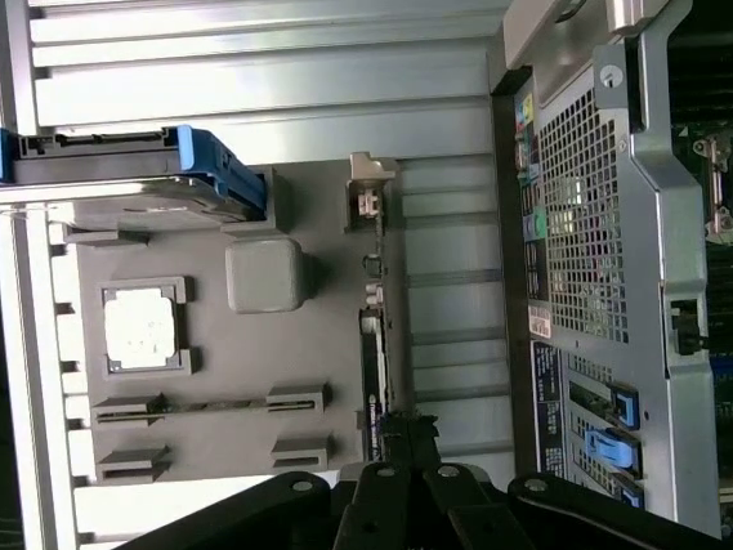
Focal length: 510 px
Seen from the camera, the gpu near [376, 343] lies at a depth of 26.1 centimetres.
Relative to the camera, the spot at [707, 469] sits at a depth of 17.4 centimetres.
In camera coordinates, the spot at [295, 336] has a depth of 34.0 centimetres.
